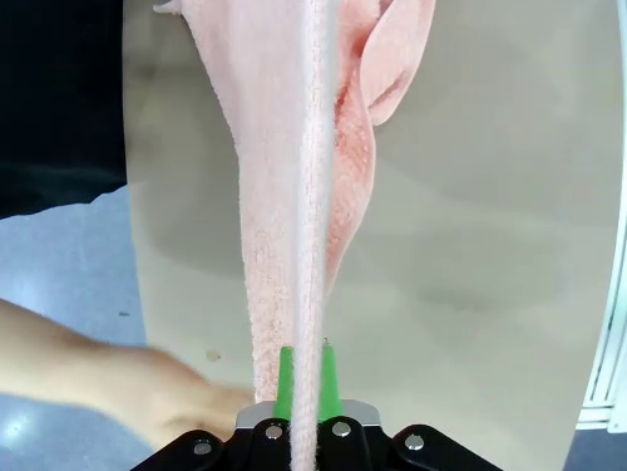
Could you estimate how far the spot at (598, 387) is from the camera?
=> 24.8in
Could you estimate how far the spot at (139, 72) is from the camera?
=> 20.5in
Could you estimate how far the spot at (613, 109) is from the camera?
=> 16.5in
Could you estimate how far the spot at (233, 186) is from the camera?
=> 20.8in
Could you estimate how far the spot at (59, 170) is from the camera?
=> 18.4in
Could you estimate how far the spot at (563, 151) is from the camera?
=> 17.5in
